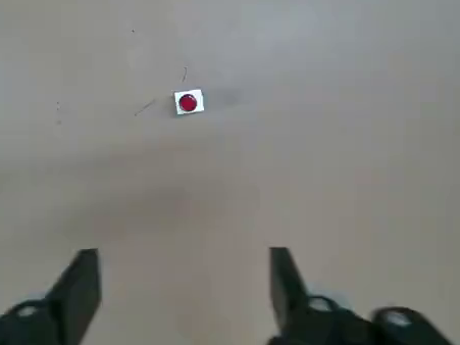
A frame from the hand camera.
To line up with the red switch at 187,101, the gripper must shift left.
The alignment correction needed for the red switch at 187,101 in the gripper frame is 2 cm to the left and 4 cm up.
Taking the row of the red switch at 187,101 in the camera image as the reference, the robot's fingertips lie below it.
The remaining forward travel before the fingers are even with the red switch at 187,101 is 36 cm.
